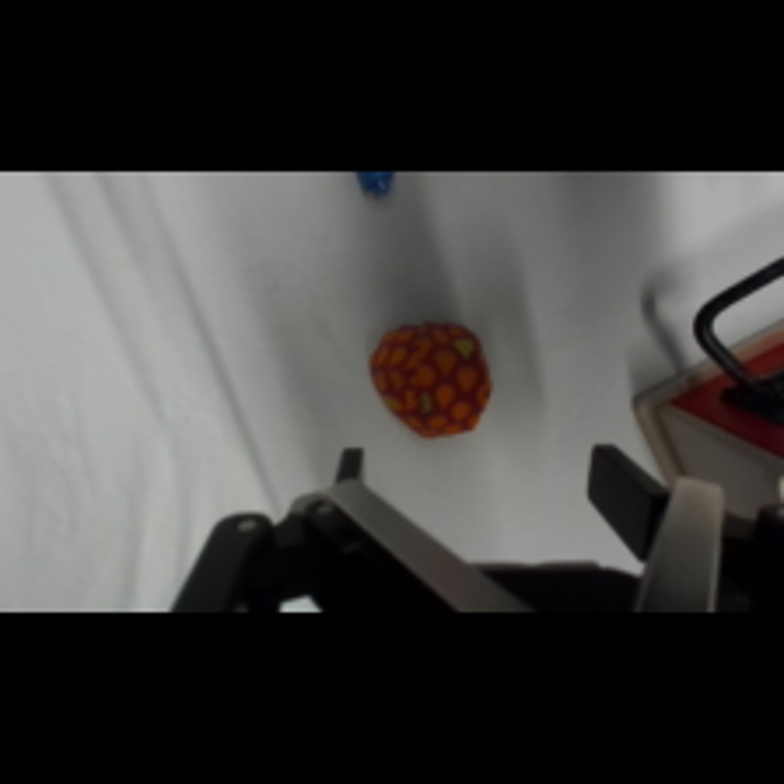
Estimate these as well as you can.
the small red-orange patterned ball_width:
0.062 metres.
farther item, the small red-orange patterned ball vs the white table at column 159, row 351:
The white table.
